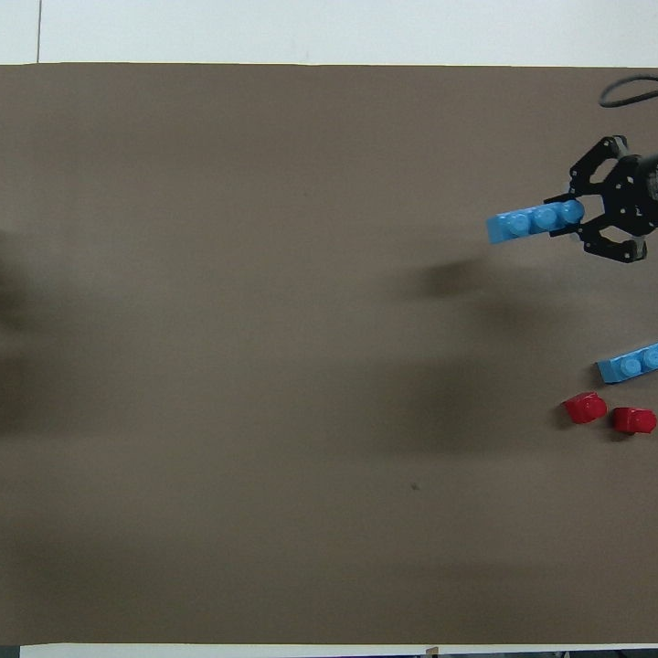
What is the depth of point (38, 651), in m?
0.809
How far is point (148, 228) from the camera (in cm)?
87.9
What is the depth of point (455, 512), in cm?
83.5
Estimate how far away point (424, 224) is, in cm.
87.7
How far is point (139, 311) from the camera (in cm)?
85.9
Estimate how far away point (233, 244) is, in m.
0.874
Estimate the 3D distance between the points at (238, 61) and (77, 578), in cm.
74.2
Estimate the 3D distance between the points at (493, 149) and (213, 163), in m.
0.398
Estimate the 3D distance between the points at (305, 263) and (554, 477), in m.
0.442
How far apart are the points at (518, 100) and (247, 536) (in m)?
0.714
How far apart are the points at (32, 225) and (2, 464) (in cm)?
32.9
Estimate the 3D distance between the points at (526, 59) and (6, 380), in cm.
85.7
